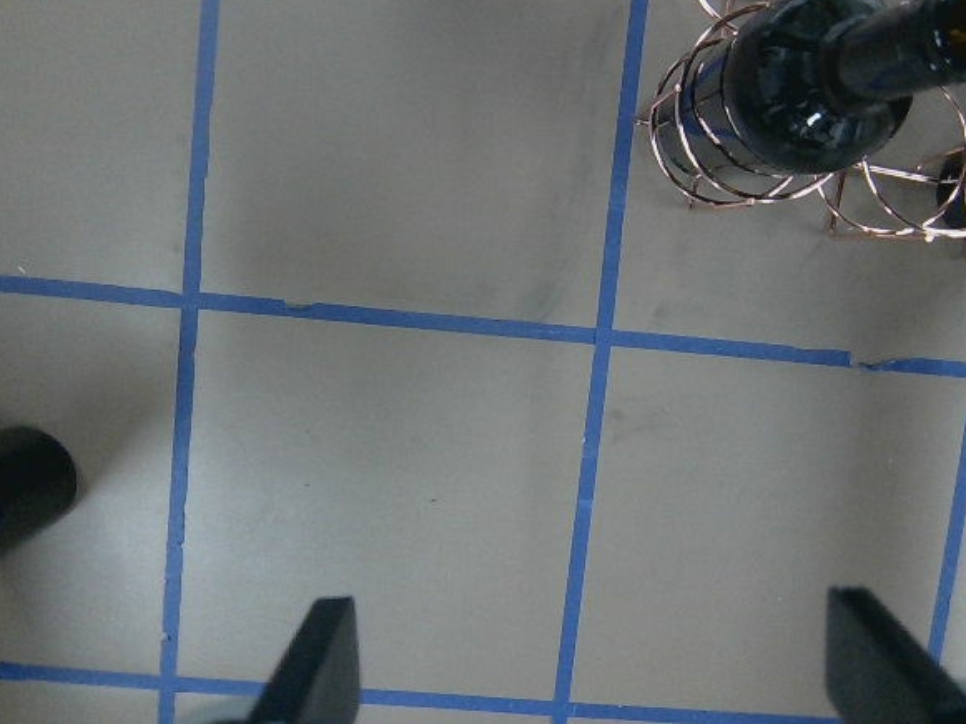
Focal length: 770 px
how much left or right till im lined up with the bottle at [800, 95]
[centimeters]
8 centimetres right
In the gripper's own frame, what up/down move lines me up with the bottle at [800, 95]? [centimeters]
13 centimetres up
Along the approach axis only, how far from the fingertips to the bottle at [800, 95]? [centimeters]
approx. 12 centimetres
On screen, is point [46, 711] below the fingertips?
yes
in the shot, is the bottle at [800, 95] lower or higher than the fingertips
higher
